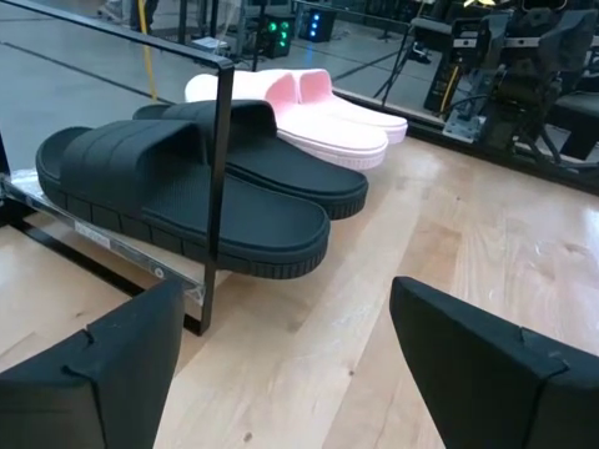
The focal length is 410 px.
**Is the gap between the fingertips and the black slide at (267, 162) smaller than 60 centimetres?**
yes

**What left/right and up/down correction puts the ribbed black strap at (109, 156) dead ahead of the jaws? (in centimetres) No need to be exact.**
left: 11 centimetres and up: 1 centimetre

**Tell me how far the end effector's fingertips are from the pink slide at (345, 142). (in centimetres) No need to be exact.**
34 centimetres

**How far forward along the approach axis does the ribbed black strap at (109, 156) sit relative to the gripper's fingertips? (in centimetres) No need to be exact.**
17 centimetres

